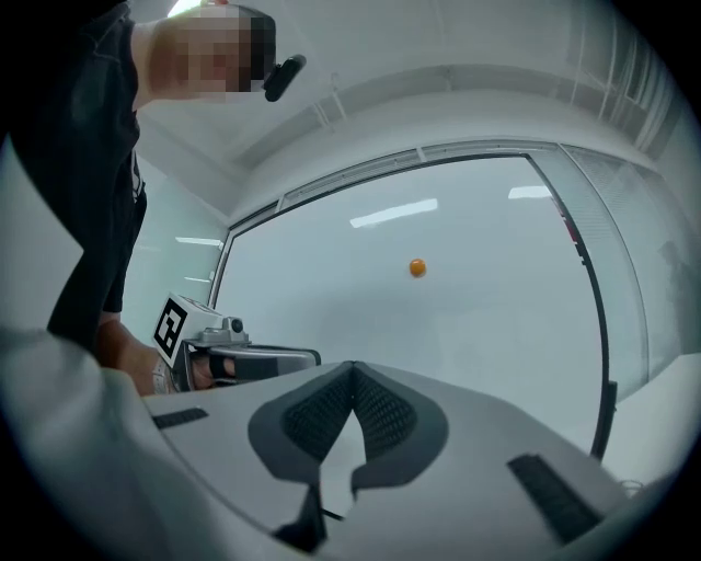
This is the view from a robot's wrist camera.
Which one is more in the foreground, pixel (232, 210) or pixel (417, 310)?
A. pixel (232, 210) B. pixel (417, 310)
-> B. pixel (417, 310)
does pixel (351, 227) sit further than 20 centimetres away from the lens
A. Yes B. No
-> A. Yes
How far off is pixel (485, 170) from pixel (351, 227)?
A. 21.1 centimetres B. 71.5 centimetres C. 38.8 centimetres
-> C. 38.8 centimetres
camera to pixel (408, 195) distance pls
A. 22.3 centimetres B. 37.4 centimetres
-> B. 37.4 centimetres
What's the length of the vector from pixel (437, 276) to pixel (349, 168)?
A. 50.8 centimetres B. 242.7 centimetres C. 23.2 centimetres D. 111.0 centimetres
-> D. 111.0 centimetres
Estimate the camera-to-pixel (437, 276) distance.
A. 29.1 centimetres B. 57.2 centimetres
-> A. 29.1 centimetres
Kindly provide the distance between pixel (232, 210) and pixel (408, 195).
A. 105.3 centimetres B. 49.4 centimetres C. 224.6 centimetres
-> C. 224.6 centimetres
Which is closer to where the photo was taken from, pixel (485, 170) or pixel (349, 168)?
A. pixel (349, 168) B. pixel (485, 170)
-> B. pixel (485, 170)
